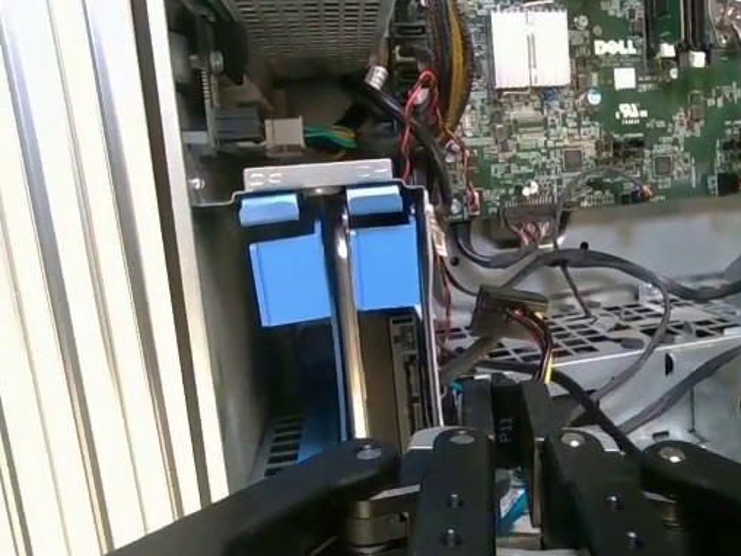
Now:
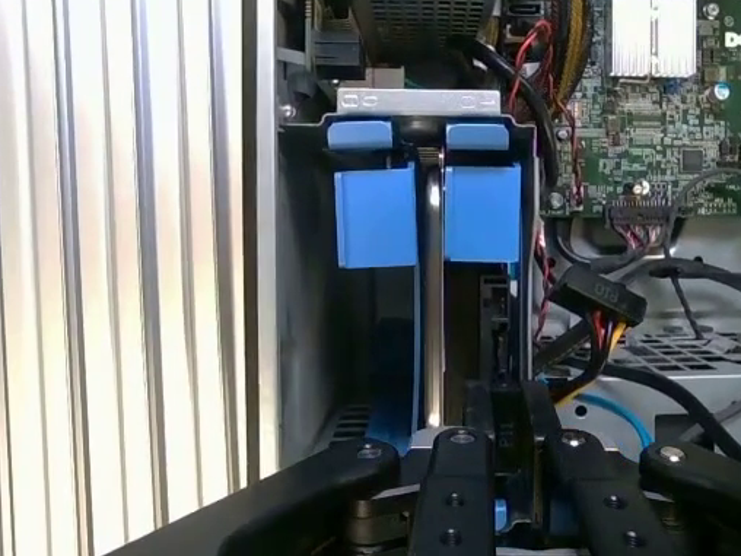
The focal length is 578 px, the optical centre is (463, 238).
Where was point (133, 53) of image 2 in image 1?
[11, 88]
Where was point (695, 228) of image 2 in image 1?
[579, 218]
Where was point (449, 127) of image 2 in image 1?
[349, 194]
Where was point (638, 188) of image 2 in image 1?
[527, 190]
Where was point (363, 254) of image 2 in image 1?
[284, 312]
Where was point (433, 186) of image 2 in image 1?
[340, 239]
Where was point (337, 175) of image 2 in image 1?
[252, 247]
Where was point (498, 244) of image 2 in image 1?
[400, 289]
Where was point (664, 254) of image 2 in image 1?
[553, 244]
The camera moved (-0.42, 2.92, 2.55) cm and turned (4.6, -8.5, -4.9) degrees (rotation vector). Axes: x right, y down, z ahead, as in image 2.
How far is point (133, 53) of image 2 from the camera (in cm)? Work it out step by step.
Same point in image 1: (11, 88)
Lens distortion: too large to triangulate
Depth ≈ 30.5 cm
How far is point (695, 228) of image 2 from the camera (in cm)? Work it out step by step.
Same point in image 1: (579, 218)
Lens distortion: small
Without the rotation = (579, 218) rotated by (-4.6, 8.5, 4.9) degrees = (671, 279)
Shift in y = 279 - 228 = 51 px
Pixels from centre = 279 - 238 = 41 px
Depth = (focal length · move down - pixels from centre · move ahead) / shift = (578 · 2.92 - 41 · 2.55) / 51 = (1687.76 - 104.55) / 51 = 1583.21 / 51 = 31.0 cm
